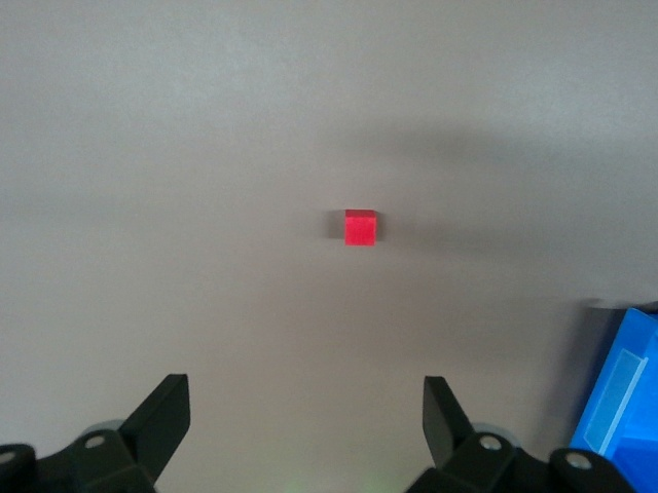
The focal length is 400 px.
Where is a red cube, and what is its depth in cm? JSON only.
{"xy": [360, 221], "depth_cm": 45.1}
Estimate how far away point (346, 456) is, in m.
0.61
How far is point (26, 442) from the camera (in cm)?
62.0
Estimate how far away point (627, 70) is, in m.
0.42
